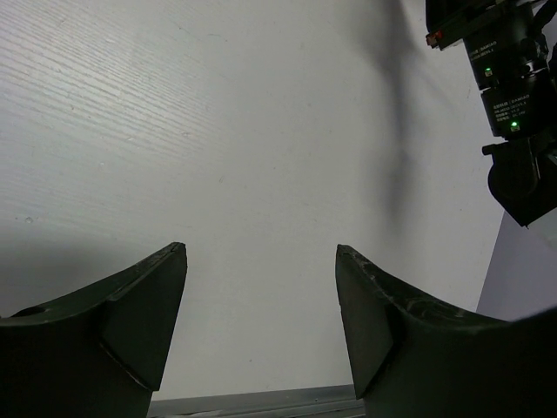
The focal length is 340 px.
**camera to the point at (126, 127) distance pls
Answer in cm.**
24.7

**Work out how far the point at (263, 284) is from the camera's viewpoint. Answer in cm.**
34.7

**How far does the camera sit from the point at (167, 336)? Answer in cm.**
12.4

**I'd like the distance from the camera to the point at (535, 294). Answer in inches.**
26.6

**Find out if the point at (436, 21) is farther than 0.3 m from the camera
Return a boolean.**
true

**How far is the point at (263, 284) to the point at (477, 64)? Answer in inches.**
11.9

